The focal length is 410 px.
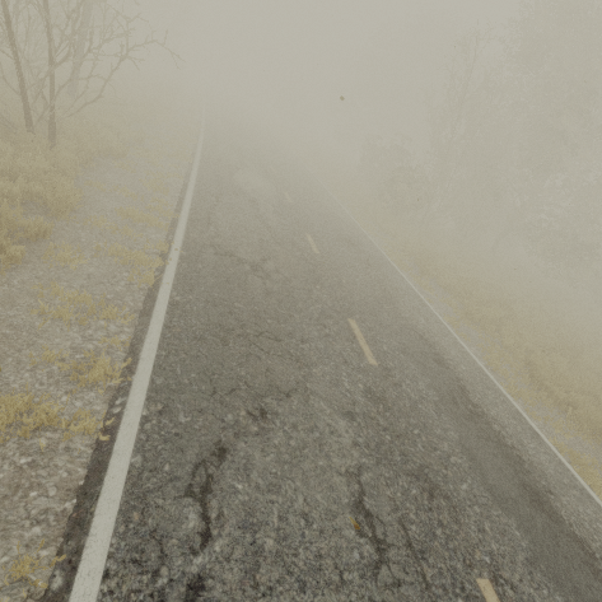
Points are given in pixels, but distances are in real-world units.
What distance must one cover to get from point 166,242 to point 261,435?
4859 millimetres

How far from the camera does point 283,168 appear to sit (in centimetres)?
2217

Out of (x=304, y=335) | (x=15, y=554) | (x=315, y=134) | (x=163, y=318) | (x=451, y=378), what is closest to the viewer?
(x=15, y=554)

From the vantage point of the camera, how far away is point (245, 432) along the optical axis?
4851mm

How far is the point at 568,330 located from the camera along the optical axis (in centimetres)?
1650

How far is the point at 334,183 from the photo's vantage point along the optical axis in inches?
1052

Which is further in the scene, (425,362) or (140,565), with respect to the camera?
(425,362)

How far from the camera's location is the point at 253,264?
9.10 meters

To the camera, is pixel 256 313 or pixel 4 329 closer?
pixel 4 329

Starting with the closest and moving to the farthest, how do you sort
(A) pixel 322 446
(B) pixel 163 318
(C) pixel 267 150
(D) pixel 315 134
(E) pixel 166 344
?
(A) pixel 322 446
(E) pixel 166 344
(B) pixel 163 318
(C) pixel 267 150
(D) pixel 315 134

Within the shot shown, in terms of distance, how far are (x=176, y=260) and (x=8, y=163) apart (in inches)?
156

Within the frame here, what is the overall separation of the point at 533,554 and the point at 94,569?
4664 mm

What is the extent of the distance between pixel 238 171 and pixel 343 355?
12.2 meters

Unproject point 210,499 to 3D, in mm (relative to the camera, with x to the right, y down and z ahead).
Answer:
(-815, 1820, 4015)

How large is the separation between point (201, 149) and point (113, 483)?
1671 cm

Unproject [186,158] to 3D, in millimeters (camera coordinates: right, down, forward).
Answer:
(-4283, -5434, 15488)

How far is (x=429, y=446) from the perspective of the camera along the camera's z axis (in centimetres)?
584

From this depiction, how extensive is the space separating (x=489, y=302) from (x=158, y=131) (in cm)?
1551

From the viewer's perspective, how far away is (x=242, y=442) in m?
4.71

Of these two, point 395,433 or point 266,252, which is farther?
point 266,252

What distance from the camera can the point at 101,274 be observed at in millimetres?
6897

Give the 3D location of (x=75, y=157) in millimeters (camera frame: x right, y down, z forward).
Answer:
(-5416, -3522, 10168)
